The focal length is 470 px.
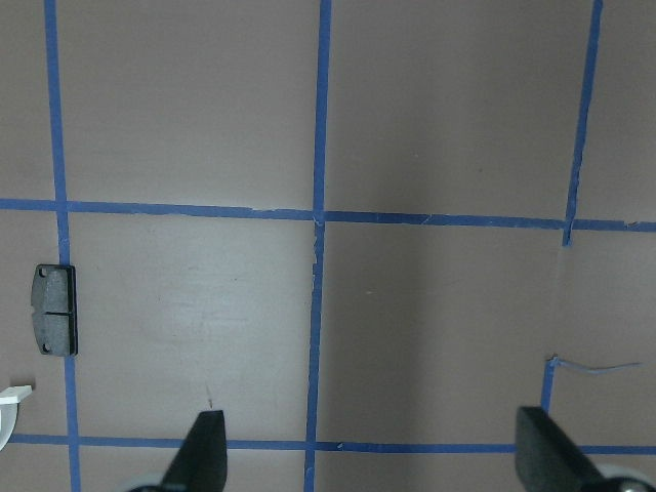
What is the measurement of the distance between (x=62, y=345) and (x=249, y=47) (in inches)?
13.20

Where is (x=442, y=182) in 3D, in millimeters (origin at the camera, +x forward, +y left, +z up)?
(451, -104, 59)

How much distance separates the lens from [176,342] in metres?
0.47

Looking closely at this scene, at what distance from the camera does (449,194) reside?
0.45 meters

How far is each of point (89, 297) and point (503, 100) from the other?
43.6 centimetres

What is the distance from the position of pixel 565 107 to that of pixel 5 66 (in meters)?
0.51

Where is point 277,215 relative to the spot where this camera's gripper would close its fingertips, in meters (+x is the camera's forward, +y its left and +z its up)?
(0.291, 0.064, 0.086)

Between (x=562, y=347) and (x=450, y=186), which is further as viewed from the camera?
(x=562, y=347)

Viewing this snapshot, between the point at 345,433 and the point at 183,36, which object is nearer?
the point at 183,36

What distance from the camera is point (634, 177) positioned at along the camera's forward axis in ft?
1.50

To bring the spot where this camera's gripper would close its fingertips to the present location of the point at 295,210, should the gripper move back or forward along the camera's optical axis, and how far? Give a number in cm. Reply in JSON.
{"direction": "forward", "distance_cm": 29.1}

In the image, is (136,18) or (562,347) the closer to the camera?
(136,18)

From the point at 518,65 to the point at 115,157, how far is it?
0.38 meters

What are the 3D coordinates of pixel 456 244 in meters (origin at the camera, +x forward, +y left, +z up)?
(0.461, -0.121, 0.001)

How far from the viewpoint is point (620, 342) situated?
1.590 feet

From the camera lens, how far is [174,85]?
429 millimetres

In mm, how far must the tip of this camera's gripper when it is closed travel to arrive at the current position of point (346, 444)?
365

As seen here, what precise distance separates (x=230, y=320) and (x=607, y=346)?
1.260 ft

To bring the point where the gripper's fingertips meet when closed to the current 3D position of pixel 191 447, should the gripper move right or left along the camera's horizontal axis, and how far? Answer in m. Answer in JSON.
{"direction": "left", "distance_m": 0.048}

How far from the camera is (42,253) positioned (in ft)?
1.48

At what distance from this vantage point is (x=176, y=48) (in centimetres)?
42.4

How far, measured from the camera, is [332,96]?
0.43 meters

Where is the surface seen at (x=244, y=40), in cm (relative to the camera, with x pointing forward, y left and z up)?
(42.4, 7.9, 18.3)

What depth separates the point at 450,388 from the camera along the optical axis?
48.7 centimetres

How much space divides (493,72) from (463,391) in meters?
0.31
